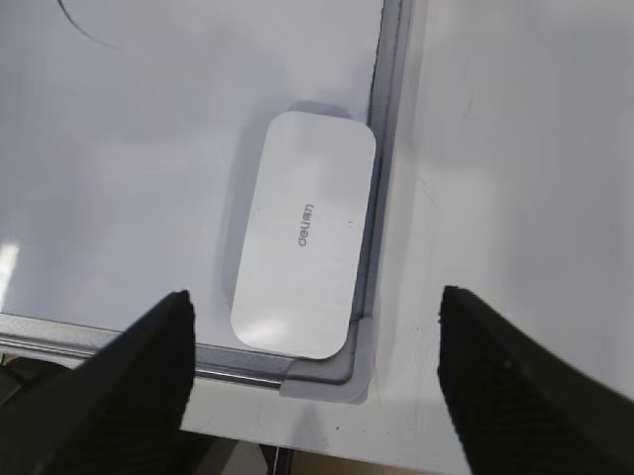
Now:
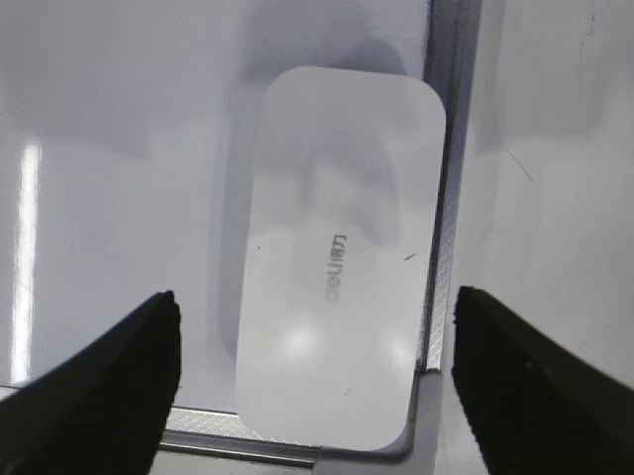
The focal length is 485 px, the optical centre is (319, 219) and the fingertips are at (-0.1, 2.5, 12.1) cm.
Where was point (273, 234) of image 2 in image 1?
[267, 199]
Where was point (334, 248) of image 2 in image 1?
[305, 212]
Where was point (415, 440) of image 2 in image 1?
[354, 369]
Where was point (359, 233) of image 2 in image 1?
[322, 204]
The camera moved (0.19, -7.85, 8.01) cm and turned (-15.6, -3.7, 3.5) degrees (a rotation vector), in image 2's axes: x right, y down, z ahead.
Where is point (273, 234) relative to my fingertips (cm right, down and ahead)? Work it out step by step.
Same point in image 1: (267, 199)
Lens distortion: small
Without the rotation = (267, 199) rotated by (15.6, 3.7, -3.5) degrees = (292, 65)
Shift in y = 65 - 234 = -169 px
Pixels from centre = 65 - 219 = -154 px
Depth = (focal length × move down - pixels from centre × move ahead) / shift = (485 × (-7.85) - (-154) × 8.01) / (-169) = (-3807.25 - (-1233.54)) / (-169) = -2573.71 / (-169) = 15.2 cm
Right of the camera = (x - centre x) × depth / focal length = (273 - 319) × 15.2 / 485 = -1.4 cm
Down from the camera = (y - centre y) × depth / focal length = (234 - 219) × 15.2 / 485 = 0.5 cm
From the fingertips = (right, down, depth) - fingertips = (-1.4, 0.5, 15.2) - (-0.1, 2.5, 12.1) = (-1.3, -2.0, 3.1) cm
Between the fingers? no
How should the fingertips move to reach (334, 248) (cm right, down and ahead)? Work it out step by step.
Same point in image 1: (305, 212)
Lens distortion: small
Without the rotation = (305, 212) rotated by (15.6, 3.7, -3.5) degrees = (332, 76)
Shift in y = 76 - 248 = -172 px
Pixels from centre = 76 - 219 = -143 px
Depth = (focal length × move down - pixels from centre × move ahead) / shift = (485 × (-7.85) - (-143) × 8.01) / (-172) = (-3807.25 - (-1145.43)) / (-172) = -2661.82 / (-172) = 15.5 cm
Right of the camera = (x - centre x) × depth / focal length = (334 - 319) × 15.5 / 485 = 0.5 cm
Down from the camera = (y - centre y) × depth / focal length = (248 - 219) × 15.5 / 485 = 0.9 cm
From the fingertips = (right, down, depth) - fingertips = (0.5, 0.9, 15.5) - (-0.1, 2.5, 12.1) = (0.6, -1.6, 3.4) cm
Between the fingers? no
